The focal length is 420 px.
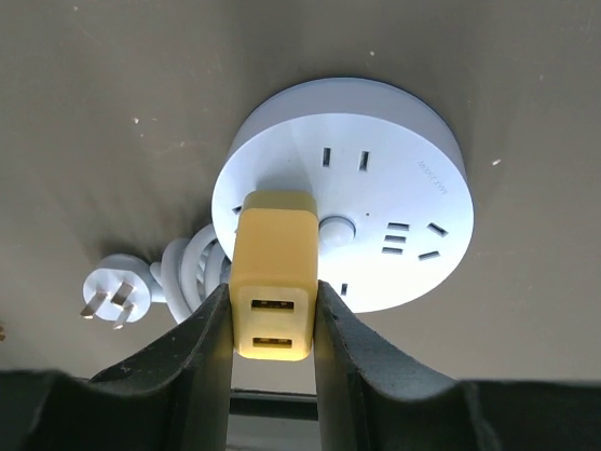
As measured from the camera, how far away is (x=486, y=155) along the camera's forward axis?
169 millimetres

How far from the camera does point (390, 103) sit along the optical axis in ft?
0.47

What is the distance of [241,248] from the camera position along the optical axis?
0.13 m

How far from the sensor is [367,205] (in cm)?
15.5

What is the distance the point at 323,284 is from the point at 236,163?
2.05 inches

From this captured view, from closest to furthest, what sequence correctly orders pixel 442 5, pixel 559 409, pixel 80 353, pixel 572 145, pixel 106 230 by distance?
1. pixel 559 409
2. pixel 442 5
3. pixel 572 145
4. pixel 106 230
5. pixel 80 353

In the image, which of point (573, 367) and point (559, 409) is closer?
point (559, 409)

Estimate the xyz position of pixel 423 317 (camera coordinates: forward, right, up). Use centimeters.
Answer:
(23.9, 6.9, -5.2)

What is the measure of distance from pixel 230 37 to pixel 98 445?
5.61 inches

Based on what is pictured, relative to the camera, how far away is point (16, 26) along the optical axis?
0.16m

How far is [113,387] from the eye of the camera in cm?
6.1

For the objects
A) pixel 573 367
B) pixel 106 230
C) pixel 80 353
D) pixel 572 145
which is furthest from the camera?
pixel 80 353

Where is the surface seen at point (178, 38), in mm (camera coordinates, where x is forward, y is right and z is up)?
(153, -45, 68)

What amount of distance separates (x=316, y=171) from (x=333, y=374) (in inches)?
3.27

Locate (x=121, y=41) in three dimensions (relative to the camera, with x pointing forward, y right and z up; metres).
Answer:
(0.156, -0.067, 0.069)

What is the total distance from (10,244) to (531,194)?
0.912 ft

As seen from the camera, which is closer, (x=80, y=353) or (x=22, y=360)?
(x=80, y=353)

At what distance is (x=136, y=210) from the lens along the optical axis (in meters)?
0.21

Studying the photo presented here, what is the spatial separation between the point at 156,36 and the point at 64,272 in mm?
170

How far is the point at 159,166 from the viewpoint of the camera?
19.2cm

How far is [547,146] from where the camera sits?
163mm

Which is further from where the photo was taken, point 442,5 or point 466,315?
point 466,315

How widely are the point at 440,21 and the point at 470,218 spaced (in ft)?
0.22
